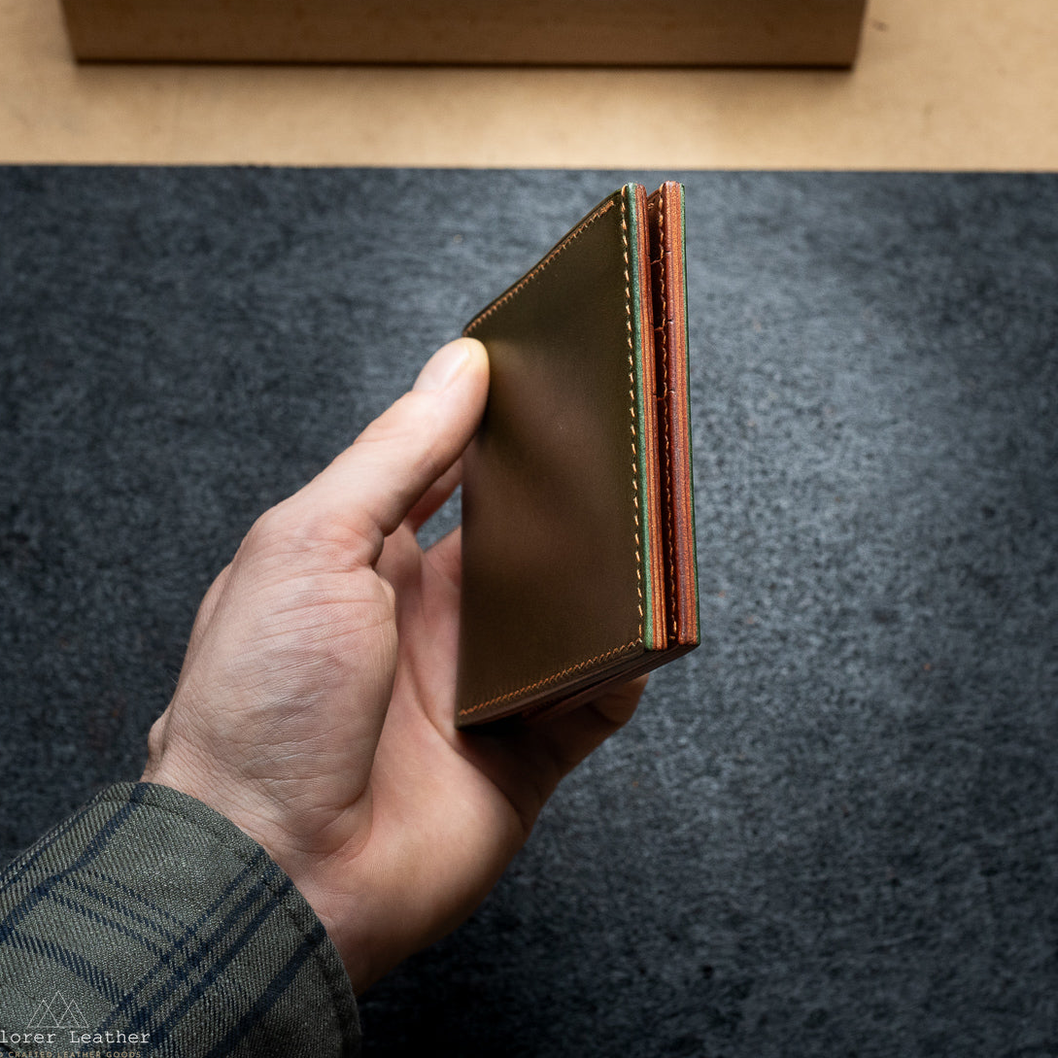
The camera is separated from the olive green leather wallet seen at (582, 468) by 0.421 m.
